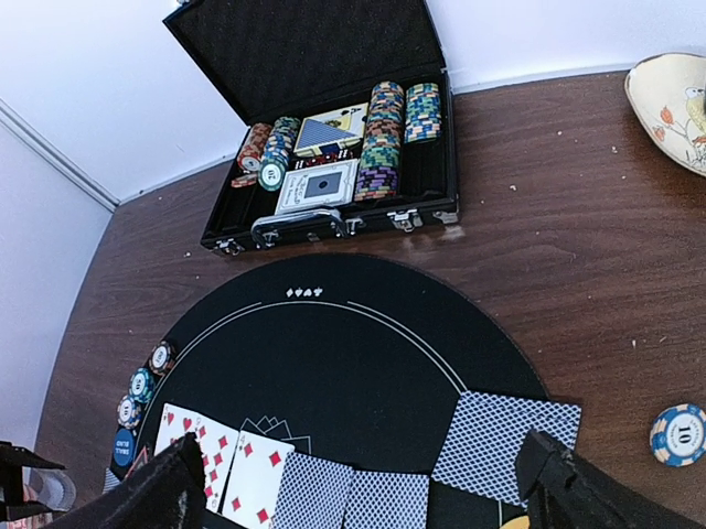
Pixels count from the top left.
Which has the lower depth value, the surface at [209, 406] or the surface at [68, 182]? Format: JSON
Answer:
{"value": "surface at [209, 406]"}
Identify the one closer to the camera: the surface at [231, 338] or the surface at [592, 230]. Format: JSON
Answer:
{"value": "surface at [592, 230]"}
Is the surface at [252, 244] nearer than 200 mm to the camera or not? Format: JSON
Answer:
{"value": false}
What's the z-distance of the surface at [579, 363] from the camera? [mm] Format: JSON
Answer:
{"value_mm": 223}
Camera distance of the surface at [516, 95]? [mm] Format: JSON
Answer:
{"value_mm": 374}
